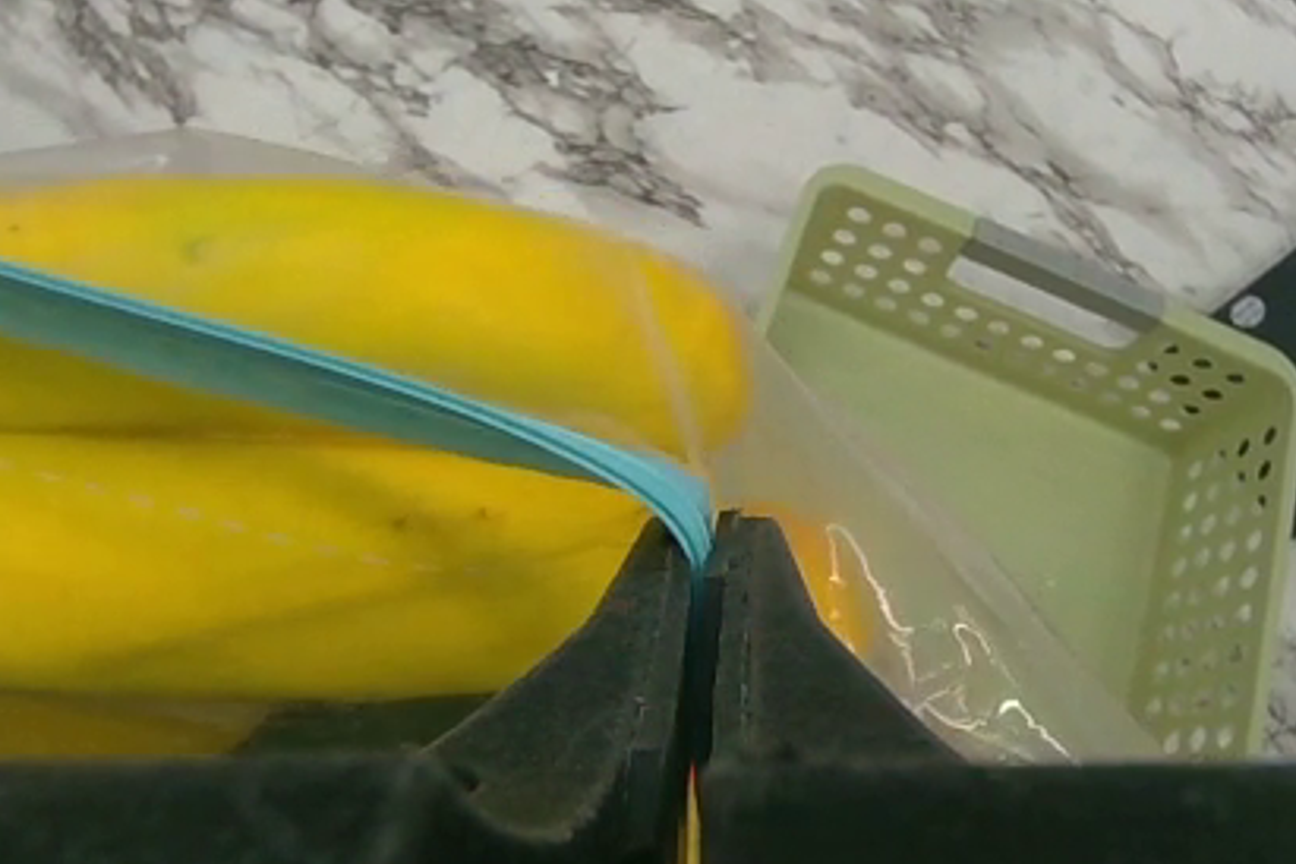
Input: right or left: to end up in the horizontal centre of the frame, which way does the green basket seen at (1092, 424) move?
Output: left
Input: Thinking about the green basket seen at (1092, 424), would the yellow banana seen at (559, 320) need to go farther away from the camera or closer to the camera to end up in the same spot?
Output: farther
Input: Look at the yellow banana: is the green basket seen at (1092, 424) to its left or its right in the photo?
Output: right
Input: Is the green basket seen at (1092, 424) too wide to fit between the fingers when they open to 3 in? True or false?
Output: true
